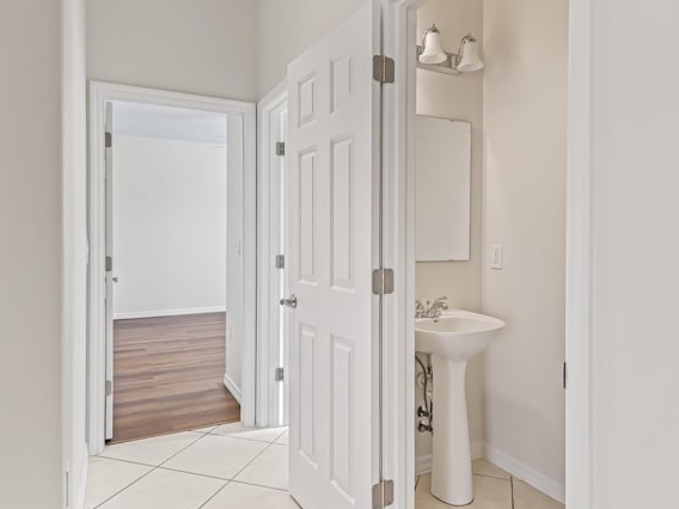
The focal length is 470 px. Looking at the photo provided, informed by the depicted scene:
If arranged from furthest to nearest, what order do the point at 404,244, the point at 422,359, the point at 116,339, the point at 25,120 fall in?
the point at 116,339 > the point at 422,359 > the point at 404,244 > the point at 25,120

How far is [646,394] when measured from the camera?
0.84 m

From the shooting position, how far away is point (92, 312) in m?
2.66

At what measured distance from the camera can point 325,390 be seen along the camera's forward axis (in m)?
1.91

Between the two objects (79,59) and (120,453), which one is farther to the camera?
(120,453)

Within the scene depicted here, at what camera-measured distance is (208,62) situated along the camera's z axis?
2.99 m

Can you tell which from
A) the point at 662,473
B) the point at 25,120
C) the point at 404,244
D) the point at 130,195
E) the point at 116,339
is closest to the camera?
the point at 662,473

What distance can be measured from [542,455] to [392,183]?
1.60m

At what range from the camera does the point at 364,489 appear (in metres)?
1.63

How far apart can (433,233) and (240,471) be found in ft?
5.29

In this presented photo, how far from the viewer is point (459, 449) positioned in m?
2.16

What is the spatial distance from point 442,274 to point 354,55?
4.14 ft

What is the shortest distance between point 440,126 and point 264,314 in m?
1.60

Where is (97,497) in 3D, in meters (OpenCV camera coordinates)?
(-1.14, 1.14, 2.24)

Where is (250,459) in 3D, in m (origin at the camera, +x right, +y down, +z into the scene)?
(-0.49, 1.14, 2.63)

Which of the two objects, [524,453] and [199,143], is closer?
[524,453]

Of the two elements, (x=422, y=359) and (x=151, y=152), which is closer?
(x=422, y=359)

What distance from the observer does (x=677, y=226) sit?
78 cm

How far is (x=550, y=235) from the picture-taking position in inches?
87.4

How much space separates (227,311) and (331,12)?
2.64 metres

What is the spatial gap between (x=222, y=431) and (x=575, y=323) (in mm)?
2605

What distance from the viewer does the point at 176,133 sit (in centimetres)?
665

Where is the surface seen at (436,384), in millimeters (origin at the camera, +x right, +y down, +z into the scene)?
(470, 623, 2249)
